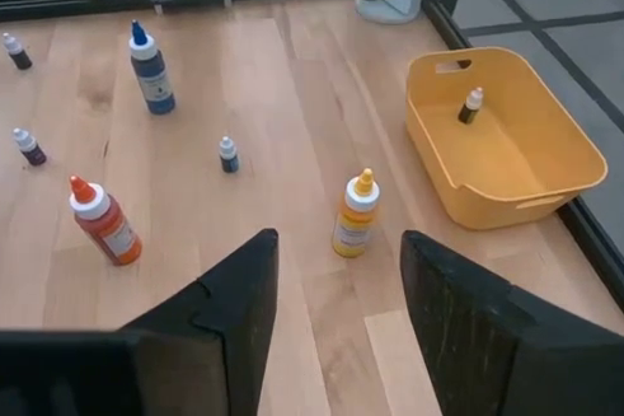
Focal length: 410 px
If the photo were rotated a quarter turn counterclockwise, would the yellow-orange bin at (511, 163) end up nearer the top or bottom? top
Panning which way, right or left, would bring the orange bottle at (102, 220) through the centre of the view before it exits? left
